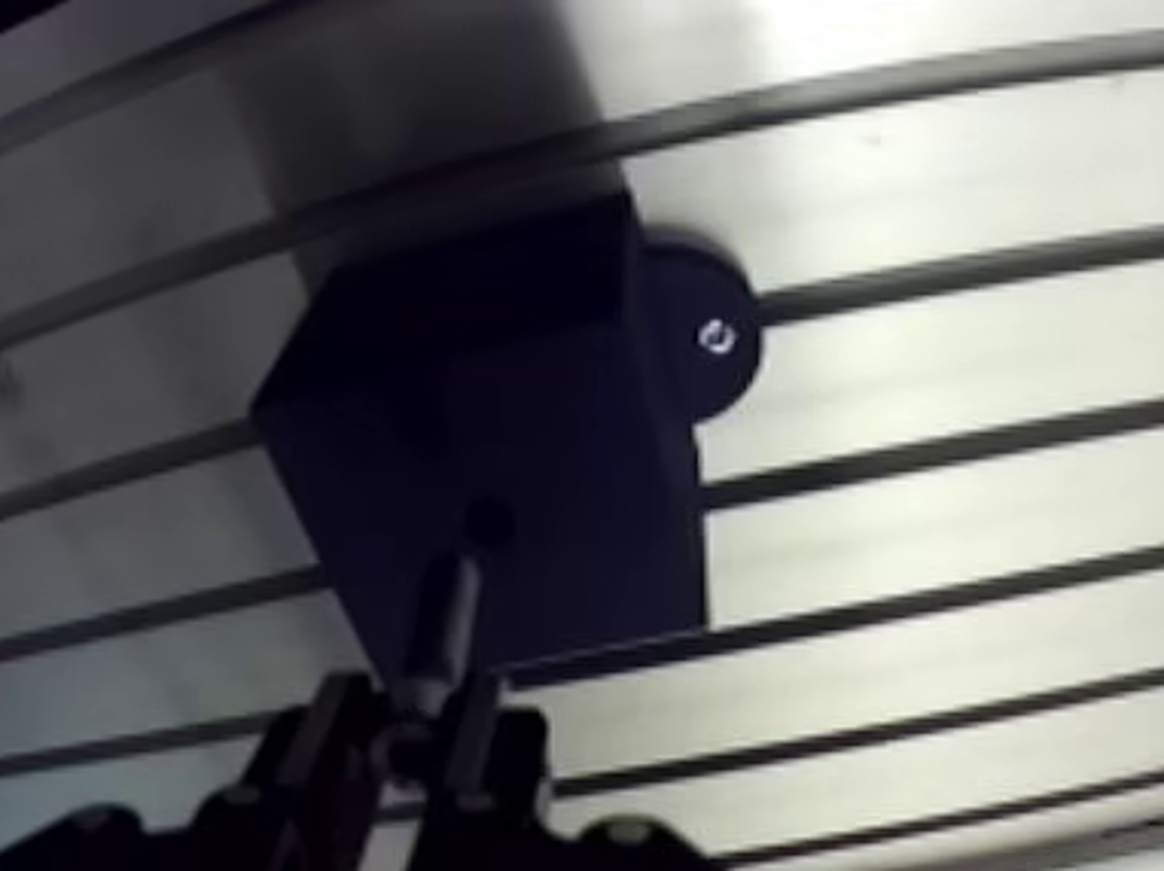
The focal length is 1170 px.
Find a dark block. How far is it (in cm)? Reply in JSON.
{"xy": [470, 418], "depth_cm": 21.4}
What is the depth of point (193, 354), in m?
0.281
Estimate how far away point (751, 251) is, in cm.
26.4
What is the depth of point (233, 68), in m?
0.235
